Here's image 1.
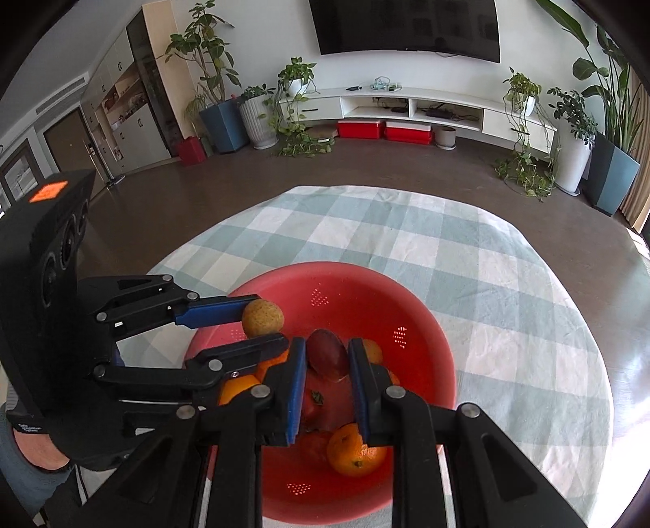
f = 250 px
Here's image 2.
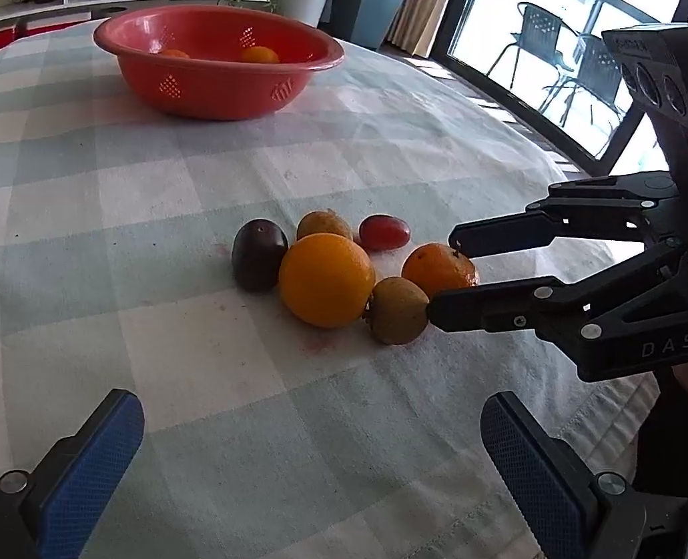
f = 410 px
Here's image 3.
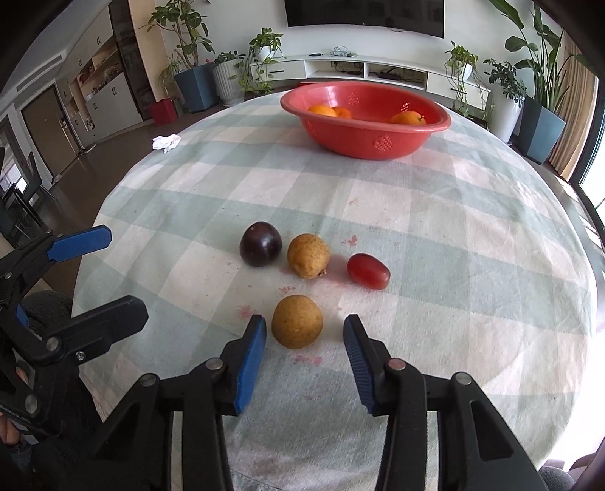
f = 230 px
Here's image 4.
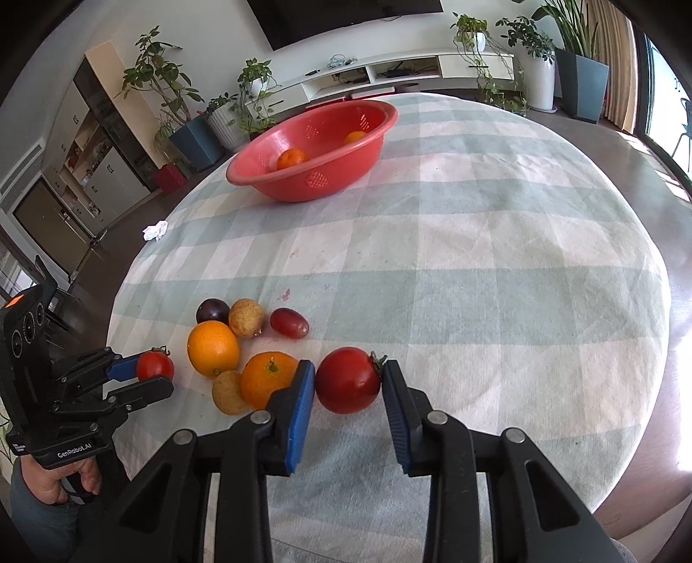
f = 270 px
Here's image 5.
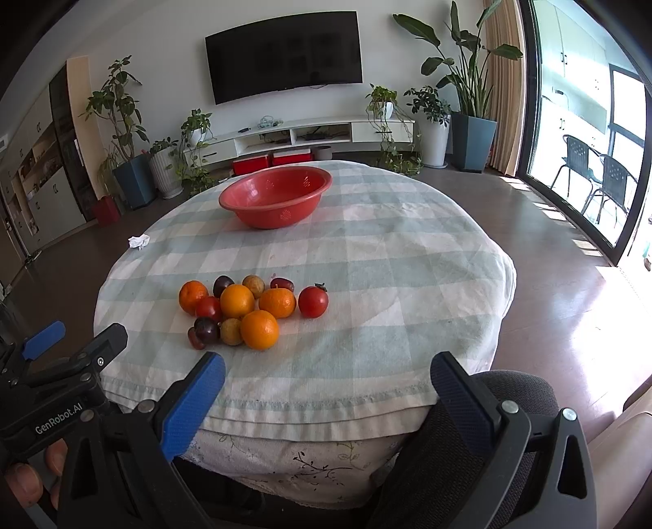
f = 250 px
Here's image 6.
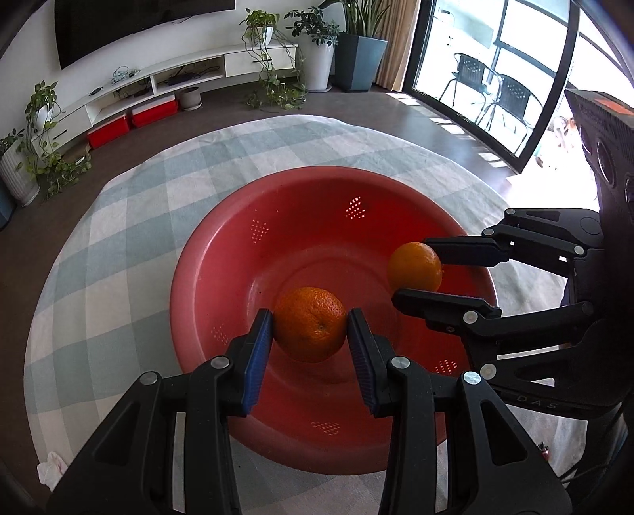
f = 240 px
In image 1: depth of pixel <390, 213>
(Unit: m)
approximately 0.331 meters
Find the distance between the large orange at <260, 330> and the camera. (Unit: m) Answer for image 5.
approximately 0.218 meters
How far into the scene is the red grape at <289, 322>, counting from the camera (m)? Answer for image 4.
approximately 0.164 meters
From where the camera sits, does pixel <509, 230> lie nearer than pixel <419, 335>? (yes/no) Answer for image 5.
no
